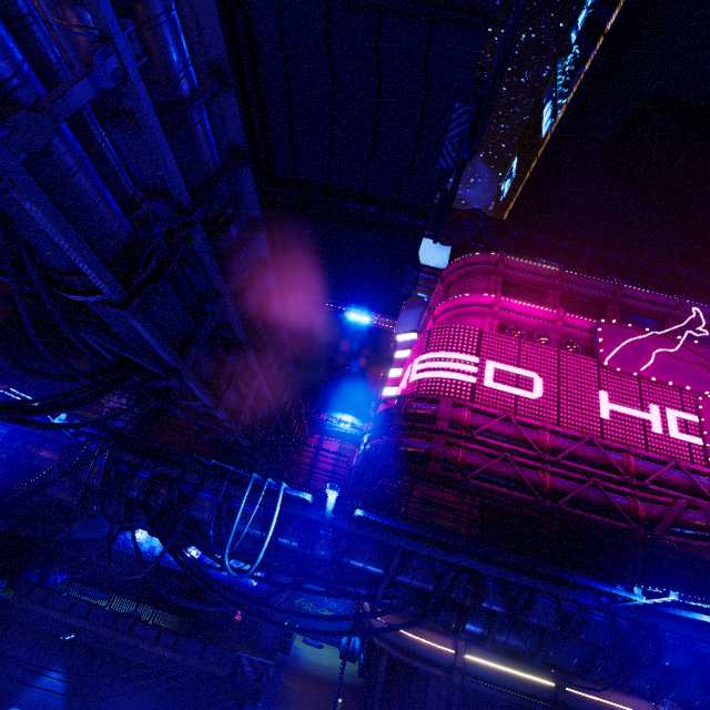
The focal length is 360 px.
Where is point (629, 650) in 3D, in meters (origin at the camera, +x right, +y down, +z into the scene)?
(7.26, 7.82, 9.39)

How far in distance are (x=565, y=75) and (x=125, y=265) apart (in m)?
105

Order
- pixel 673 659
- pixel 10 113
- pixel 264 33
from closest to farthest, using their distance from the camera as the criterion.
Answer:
pixel 10 113
pixel 264 33
pixel 673 659

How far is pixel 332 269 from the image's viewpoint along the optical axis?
1134cm

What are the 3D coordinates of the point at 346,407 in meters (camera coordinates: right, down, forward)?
(-0.53, 3.33, 22.45)

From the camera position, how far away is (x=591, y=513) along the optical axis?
20844 millimetres

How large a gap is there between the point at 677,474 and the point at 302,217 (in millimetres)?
25806

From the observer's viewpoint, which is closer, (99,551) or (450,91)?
(450,91)

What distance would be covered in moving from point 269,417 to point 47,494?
10.1m

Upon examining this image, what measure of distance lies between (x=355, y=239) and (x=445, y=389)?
16547 millimetres

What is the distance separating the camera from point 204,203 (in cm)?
754

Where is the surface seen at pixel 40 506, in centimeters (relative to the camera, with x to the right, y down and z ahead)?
(-1836, 884, 2072)

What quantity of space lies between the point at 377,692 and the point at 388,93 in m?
27.2

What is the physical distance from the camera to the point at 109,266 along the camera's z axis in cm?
555

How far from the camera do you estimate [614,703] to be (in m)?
17.6

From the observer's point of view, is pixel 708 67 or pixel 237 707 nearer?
pixel 237 707

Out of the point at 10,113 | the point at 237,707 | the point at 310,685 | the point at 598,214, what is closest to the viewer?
the point at 10,113

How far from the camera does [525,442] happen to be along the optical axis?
843 inches

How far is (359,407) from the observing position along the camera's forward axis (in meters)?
21.7

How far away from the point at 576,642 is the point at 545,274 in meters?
27.2

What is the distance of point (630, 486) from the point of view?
70.0 feet

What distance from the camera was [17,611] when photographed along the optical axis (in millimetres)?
18672
